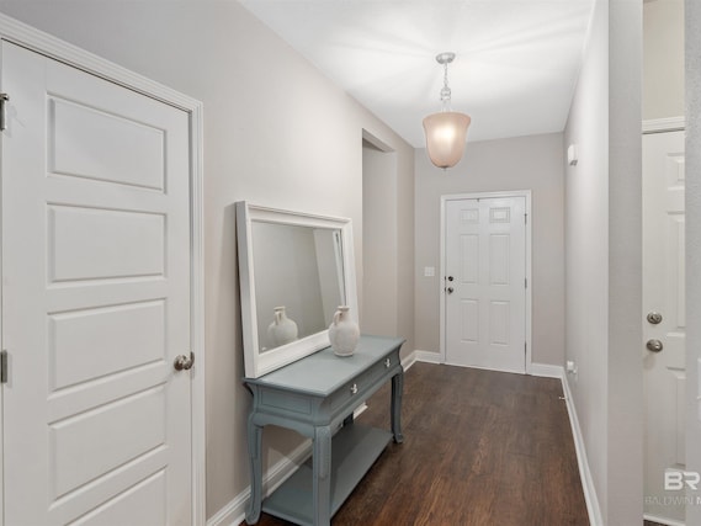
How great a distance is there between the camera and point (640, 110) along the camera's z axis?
166 centimetres

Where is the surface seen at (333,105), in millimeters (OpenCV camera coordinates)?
(-128, -1173, 2987)

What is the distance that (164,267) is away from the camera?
1657mm

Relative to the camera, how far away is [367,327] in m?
4.12

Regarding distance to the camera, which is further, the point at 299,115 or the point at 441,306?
the point at 441,306

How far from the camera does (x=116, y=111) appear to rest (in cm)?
146

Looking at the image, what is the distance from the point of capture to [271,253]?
2227 mm

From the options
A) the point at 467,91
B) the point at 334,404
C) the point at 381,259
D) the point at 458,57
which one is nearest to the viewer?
the point at 334,404

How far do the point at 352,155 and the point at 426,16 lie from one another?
4.21 feet

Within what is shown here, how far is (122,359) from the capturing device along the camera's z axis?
150 cm

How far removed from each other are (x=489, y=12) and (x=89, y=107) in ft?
6.38

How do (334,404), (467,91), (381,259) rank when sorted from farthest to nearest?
(381,259), (467,91), (334,404)

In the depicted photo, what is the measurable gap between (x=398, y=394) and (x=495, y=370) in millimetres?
2191

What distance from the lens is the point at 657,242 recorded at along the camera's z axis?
198cm

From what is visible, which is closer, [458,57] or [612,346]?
[612,346]

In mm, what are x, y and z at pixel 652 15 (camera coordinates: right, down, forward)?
(1528, -1253, 2024)

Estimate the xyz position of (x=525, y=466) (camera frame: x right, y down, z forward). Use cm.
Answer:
(111, 128, 253)

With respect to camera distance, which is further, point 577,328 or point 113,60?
point 577,328

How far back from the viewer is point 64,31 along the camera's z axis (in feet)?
4.30

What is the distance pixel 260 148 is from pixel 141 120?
29.3 inches

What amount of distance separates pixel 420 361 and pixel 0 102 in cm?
448

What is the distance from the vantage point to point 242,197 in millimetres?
2091

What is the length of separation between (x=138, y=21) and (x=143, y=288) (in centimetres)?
103
